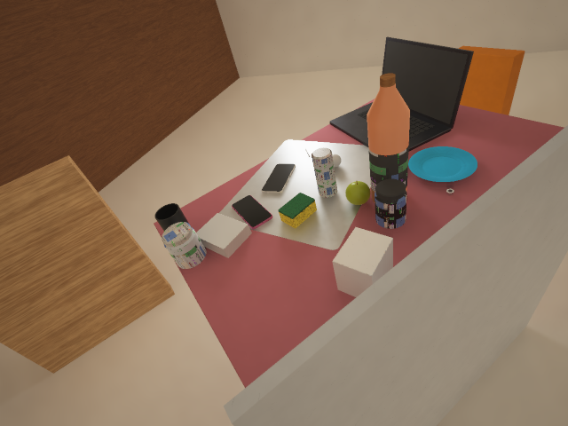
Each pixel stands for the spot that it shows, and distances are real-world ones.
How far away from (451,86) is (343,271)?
70.3 cm

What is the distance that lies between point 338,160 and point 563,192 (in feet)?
1.714

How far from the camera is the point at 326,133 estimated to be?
1.145 m

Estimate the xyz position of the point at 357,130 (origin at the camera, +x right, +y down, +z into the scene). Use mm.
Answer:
(253, -284, 1085)

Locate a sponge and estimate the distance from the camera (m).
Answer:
(297,209), 0.801 m

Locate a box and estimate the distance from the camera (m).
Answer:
(362, 261), 0.572 m

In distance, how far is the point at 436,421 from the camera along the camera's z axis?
1134mm

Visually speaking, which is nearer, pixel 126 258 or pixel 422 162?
pixel 422 162

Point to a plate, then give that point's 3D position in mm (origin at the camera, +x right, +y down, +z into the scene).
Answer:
(443, 164), at (437, -133, 861)

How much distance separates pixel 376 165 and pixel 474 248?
300 millimetres

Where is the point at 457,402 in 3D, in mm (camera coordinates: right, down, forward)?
(683, 746, 1235)

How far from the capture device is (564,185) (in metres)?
0.627

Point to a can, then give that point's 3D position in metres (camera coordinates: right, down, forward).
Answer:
(325,172), at (0.107, -0.105, 0.812)

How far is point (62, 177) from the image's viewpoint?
4.408 feet

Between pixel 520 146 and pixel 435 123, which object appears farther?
pixel 435 123

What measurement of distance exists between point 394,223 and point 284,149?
21.33 inches

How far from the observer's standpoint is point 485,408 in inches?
47.28

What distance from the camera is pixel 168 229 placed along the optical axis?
76.8 cm

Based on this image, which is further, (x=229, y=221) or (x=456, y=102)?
(x=456, y=102)

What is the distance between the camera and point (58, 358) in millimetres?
1718

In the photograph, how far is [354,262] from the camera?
22.62 inches
